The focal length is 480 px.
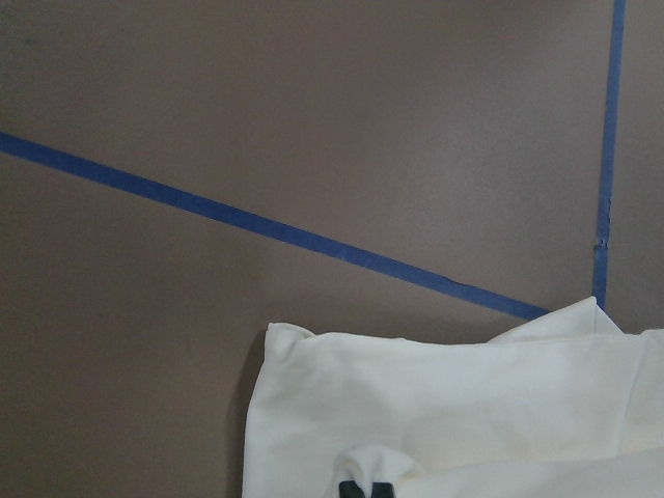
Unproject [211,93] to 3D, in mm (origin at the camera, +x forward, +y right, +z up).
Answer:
(263, -66, 86)

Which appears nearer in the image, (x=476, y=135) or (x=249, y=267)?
(x=249, y=267)

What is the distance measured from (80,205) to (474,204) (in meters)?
0.212

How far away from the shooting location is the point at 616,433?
0.851ft

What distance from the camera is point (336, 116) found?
10.93 inches

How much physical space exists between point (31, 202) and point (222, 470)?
15.4 centimetres

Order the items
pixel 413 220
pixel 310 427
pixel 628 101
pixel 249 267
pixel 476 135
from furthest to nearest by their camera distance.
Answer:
pixel 628 101
pixel 476 135
pixel 413 220
pixel 249 267
pixel 310 427

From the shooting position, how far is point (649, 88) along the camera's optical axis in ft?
1.118

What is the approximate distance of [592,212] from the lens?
30.3cm

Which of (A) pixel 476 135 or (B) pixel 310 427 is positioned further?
(A) pixel 476 135

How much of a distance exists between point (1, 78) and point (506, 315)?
29.2cm

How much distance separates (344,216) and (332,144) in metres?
0.043

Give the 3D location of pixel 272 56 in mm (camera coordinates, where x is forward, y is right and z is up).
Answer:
(277, -35, 112)

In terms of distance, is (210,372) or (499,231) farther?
(499,231)

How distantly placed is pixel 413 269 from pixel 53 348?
0.587 ft

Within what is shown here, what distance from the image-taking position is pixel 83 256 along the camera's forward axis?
22.8 cm

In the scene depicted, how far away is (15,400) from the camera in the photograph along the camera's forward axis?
0.206 metres

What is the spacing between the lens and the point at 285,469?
0.707ft

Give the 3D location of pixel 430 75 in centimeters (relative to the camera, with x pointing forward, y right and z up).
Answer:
(29.9, 6.0, 11.0)

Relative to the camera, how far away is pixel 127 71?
0.256 m

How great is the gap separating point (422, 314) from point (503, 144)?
12.3cm

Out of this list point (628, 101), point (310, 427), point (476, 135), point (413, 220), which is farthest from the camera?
point (628, 101)

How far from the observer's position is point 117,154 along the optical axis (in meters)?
0.244
